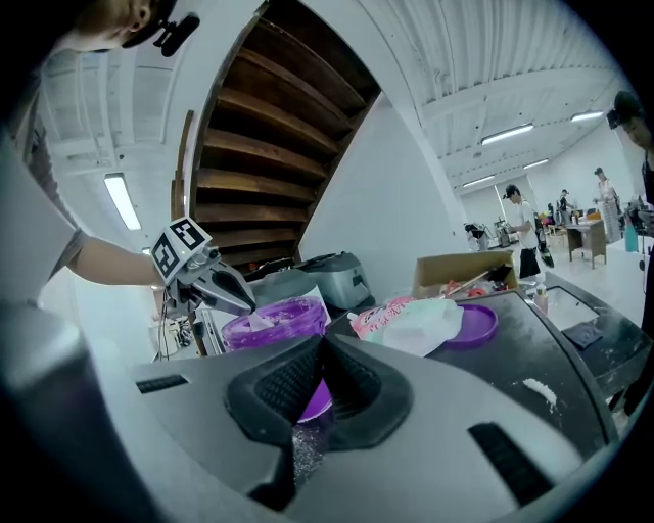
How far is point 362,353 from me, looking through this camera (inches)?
roughly 2.8 inches
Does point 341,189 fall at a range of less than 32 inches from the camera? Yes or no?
no
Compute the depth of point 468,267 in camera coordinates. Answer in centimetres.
roughly 66.3 centimetres
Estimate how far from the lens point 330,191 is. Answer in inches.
roughly 63.1 inches
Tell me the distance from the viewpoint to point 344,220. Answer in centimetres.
roughly 157.0 centimetres
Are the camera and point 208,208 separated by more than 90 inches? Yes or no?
no
